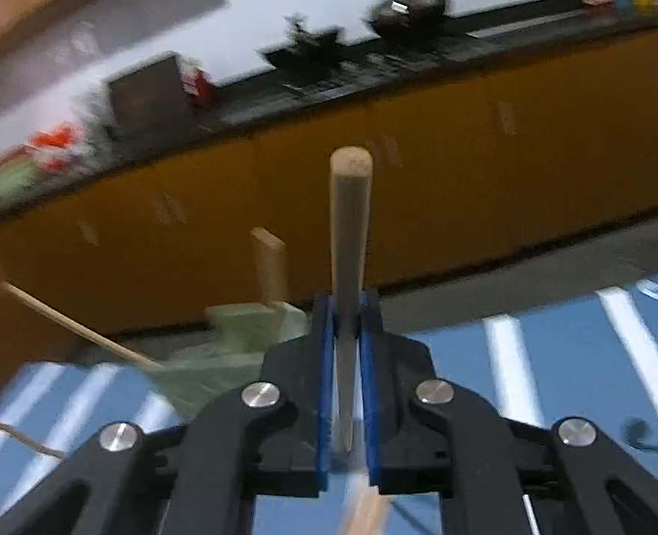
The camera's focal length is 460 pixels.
How much further from the lens than point 310,138 is point 96,126?
around 0.51 metres
In this picture, how far from the camera is point 208,4?
around 1.68 metres
What's the range from the camera to point 539,485?
around 0.07 metres
Give me the depth of point 54,251.
around 1.70 metres
depth of point 121,37
around 1.78 metres
